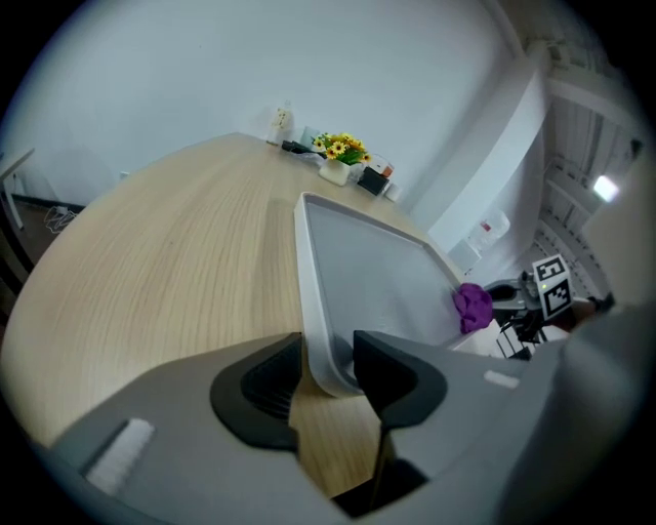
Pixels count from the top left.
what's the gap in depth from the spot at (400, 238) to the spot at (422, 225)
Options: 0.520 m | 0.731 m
0.731 m
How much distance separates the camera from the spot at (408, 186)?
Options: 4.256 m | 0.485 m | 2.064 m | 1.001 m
1.001 m
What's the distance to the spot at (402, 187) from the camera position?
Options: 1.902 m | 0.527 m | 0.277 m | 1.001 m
1.001 m
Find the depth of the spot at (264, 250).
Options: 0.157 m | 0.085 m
0.157 m
